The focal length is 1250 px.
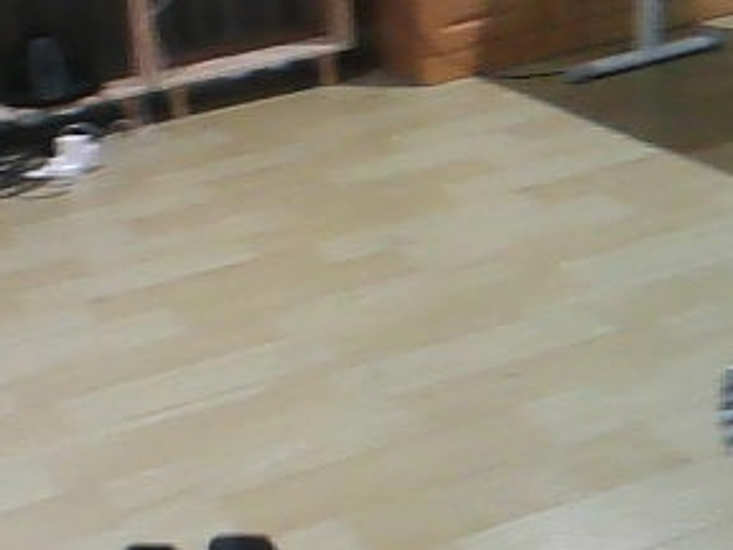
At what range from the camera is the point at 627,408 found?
192.6 centimetres

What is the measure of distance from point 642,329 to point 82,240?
1204 millimetres

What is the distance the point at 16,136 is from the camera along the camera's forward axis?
131.64 inches

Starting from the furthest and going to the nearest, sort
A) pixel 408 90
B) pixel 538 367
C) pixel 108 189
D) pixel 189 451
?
pixel 408 90 → pixel 108 189 → pixel 538 367 → pixel 189 451

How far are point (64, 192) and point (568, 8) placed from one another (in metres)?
1.54

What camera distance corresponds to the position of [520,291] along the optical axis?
2.31 metres

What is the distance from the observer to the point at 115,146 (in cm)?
328.9

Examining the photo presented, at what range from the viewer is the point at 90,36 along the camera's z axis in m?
3.56

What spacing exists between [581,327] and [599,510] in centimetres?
52.8

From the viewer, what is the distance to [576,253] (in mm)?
2453

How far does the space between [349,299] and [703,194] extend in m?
0.80

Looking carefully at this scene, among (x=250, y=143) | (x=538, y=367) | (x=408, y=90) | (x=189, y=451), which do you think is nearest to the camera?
(x=189, y=451)

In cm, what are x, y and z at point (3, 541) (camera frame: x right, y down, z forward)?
(-50.0, 37.0, 169.2)

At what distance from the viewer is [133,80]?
340.2cm

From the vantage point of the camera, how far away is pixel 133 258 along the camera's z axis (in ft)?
8.47

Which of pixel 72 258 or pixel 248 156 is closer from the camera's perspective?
pixel 72 258

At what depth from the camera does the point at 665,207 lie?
262.2cm

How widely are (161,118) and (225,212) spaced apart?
2.557ft

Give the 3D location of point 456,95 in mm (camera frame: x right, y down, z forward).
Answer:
(234, -476, 3440)

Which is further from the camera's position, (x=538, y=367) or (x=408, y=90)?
(x=408, y=90)

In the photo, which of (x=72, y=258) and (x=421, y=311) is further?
(x=72, y=258)

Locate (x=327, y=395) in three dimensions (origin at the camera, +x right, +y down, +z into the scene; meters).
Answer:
(-0.063, 0.193, 2.010)

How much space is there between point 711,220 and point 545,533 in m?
1.08
